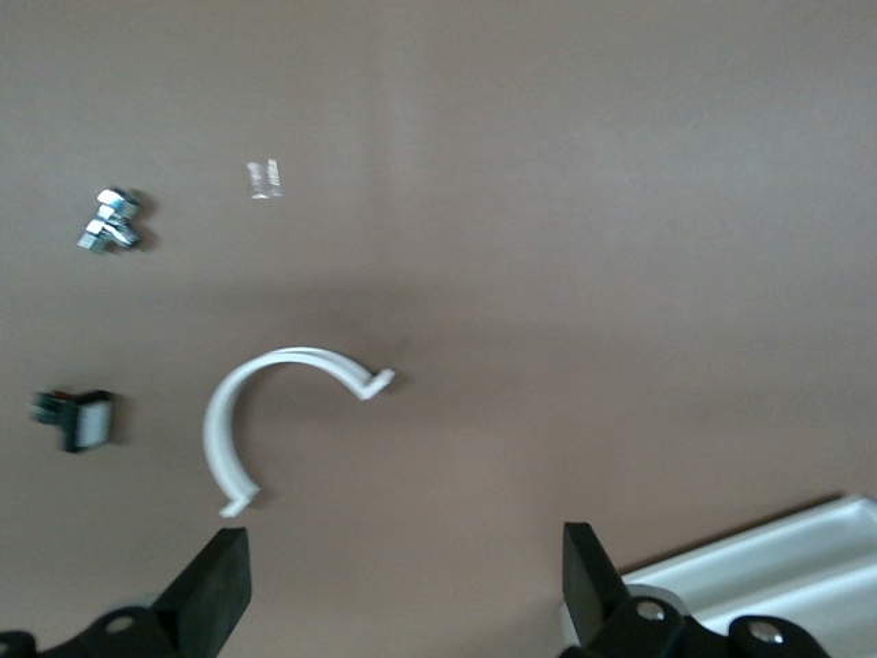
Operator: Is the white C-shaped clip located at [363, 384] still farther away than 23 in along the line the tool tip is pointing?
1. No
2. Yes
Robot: 1
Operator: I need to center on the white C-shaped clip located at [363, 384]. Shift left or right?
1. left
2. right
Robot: 1
